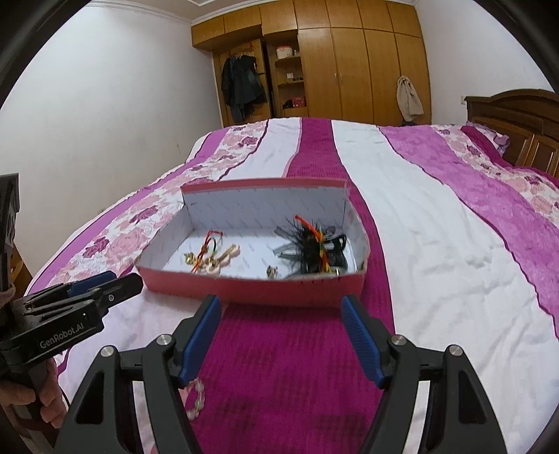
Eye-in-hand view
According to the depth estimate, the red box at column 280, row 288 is 7.8 in from the camera.
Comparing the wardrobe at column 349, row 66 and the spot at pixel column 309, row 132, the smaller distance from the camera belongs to the spot at pixel column 309, row 132.
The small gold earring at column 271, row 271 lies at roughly 10.1 in from the camera.
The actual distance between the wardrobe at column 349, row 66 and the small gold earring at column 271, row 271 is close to 104.9 in.
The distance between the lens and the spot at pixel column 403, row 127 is 39.8 in.
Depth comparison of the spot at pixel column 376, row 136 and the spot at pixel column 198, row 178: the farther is the spot at pixel column 376, row 136.
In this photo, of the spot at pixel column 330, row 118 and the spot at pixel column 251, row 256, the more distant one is the spot at pixel column 330, row 118.
